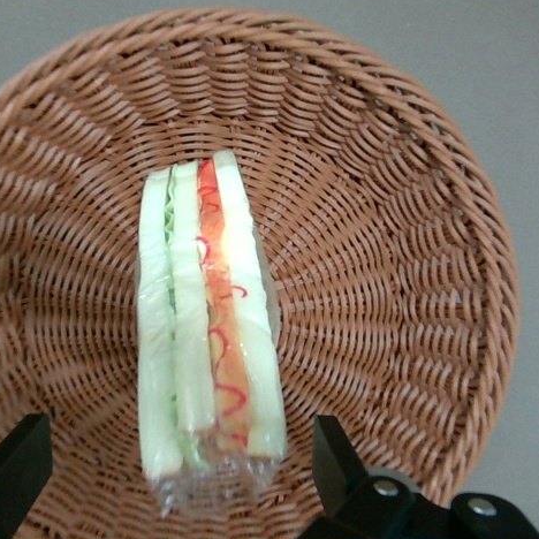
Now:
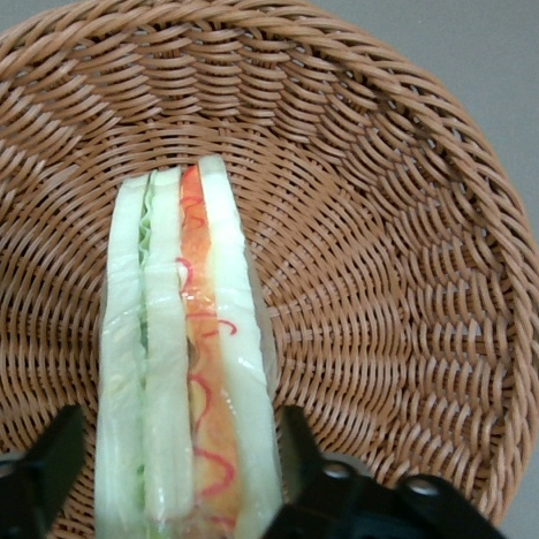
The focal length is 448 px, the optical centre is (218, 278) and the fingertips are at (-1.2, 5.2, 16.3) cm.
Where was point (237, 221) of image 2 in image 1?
[247, 207]
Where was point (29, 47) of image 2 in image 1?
[71, 64]
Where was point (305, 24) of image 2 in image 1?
[302, 38]
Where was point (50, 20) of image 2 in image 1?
[88, 40]
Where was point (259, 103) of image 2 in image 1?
[265, 103]
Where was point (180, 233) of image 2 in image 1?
[199, 216]
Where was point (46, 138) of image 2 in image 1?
[82, 139]
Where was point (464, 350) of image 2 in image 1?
[447, 316]
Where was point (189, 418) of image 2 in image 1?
[210, 360]
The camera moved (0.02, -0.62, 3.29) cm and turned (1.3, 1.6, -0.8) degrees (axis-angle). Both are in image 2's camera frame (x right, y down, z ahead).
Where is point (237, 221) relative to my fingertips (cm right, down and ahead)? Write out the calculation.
In image 1: (247, 207)
Lens distortion: small
Corrected for the turn = (247, 207) rotated by (-1.3, -1.6, 0.8) degrees = (235, 218)
Parallax in y = 218 - 221 = -3 px, too small to triangulate
Estimated depth ≈ 16.3 cm
Right of the camera = (x - centre x) * depth / focal length = (237 - 218) * 16.3 / 448 = 0.7 cm
Down from the camera = (y - centre y) * depth / focal length = (221 - 278) * 16.3 / 448 = -2.1 cm
Offset = (right, down, depth) - fingertips = (0.7, -2.1, 16.3) - (-1.2, 5.2, 16.3) = (1.9, -7.3, 0.0) cm
Between the fingers? no
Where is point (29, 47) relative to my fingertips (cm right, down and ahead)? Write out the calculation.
In image 1: (71, 64)
Lens distortion: small
Corrected for the turn = (71, 64) rotated by (-1.3, -1.6, 0.8) degrees = (62, 72)
Parallax in x = 62 - 29 = 33 px
Pixels from centre = 62 - 218 = -156 px
Depth = (focal length * move right - pixels from centre * move ahead) / parallax = (448 * 0.02 - (-156) * 3.29) / 33 = (8.96 - (-513.24)) / 33 = 522.2 / 33 = 15.8 cm
Right of the camera = (x - centre x) * depth / focal length = (29 - 218) * 15.8 / 448 = -6.7 cm
Down from the camera = (y - centre y) * depth / focal length = (47 - 278) * 15.8 / 448 = -8.1 cm
Offset = (right, down, depth) - fingertips = (-6.7, -8.1, 15.8) - (-1.2, 5.2, 16.3) = (-5.5, -13.3, -0.5) cm
Between the fingers? no
